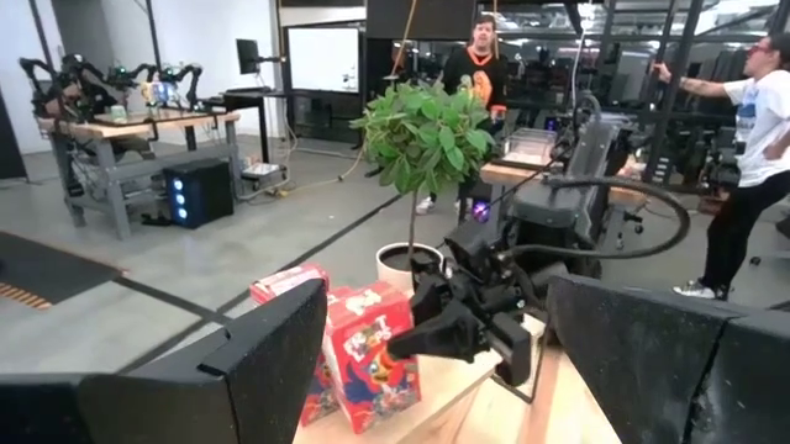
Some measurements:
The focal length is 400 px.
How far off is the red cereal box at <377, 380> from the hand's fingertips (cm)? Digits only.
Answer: 30.1
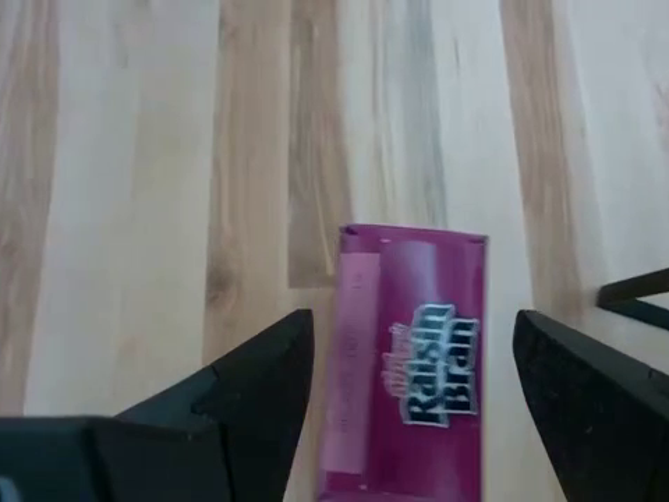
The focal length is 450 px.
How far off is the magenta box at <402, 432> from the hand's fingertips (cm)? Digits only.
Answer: 2.5
